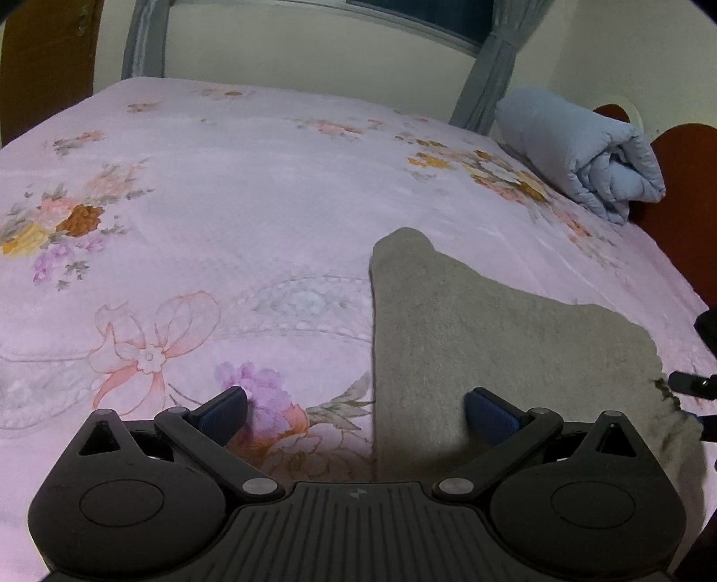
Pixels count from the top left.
depth to the pale blue quilt at (583, 157): 28.0 inches
lens-to-pink bedspread at (224, 179) distance: 14.1 inches
dist the point at (299, 340) to the pale blue quilt at (583, 157): 37.2 inches
nearer to lens (the point at (220, 381) / the point at (546, 131)): The point at (220, 381)
